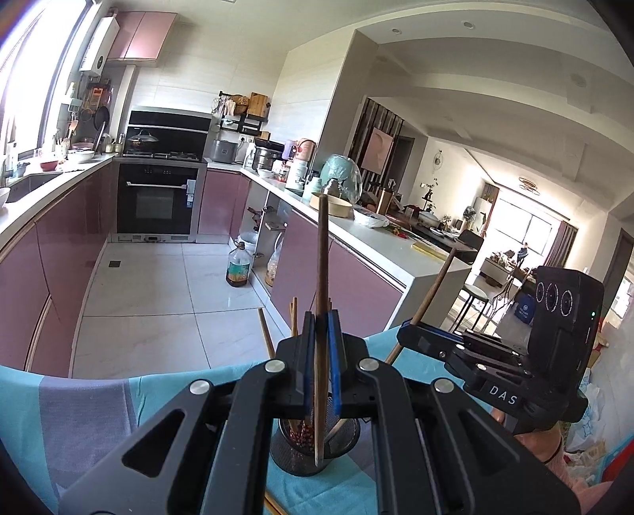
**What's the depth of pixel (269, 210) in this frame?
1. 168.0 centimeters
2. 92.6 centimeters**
1.

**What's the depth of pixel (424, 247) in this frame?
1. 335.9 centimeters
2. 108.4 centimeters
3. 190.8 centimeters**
2.

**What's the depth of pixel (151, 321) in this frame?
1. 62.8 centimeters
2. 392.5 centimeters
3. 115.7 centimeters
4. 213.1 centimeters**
3.

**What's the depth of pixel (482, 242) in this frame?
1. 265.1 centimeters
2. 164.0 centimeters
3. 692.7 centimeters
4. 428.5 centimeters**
1.

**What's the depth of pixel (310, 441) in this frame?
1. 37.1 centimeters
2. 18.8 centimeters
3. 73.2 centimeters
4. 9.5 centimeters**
2.

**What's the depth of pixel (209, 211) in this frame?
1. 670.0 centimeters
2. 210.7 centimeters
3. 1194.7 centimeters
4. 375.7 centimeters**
2.

